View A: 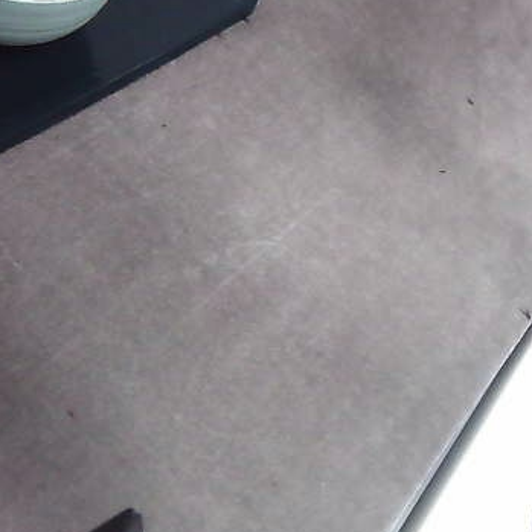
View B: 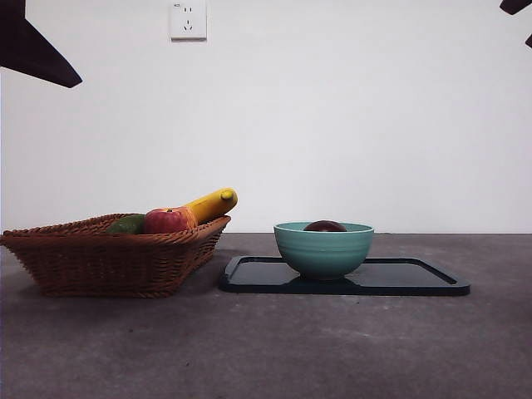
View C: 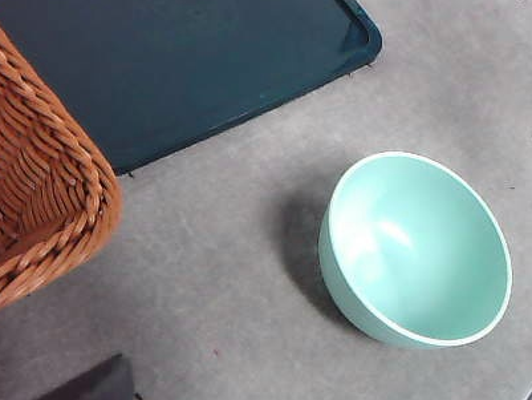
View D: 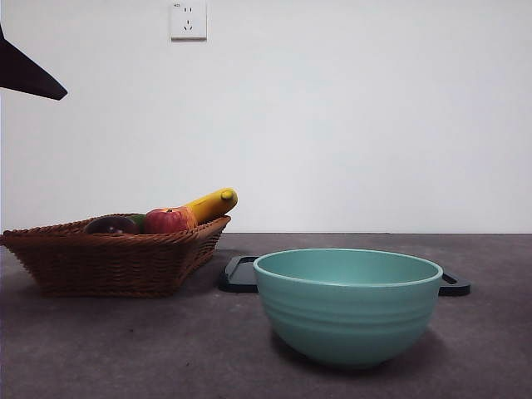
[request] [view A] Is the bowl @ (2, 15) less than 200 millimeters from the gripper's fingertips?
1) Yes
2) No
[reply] 2) No
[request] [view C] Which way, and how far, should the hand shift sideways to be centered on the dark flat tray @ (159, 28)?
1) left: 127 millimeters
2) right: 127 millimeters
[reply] 1) left: 127 millimeters
